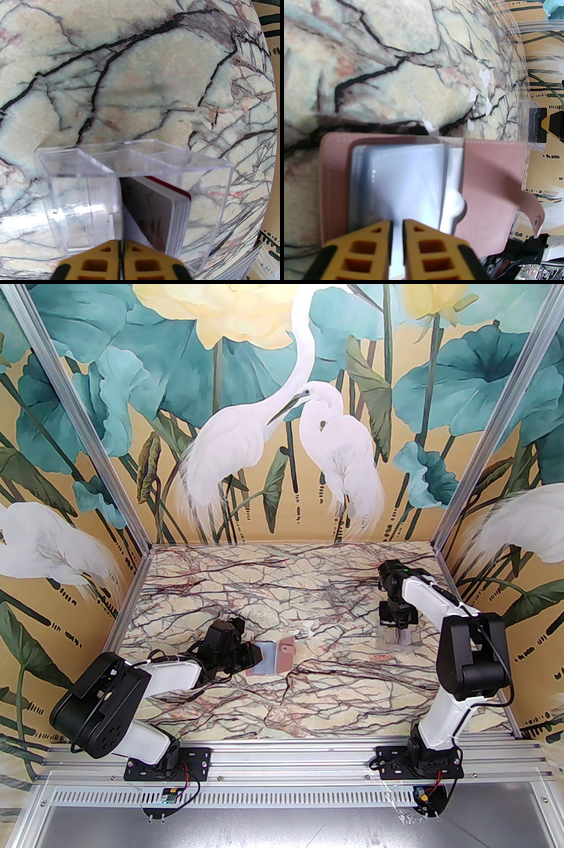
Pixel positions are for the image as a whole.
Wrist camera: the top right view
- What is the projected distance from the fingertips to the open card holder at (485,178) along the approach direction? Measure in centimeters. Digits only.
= 2.8
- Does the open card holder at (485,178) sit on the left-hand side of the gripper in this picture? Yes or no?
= no
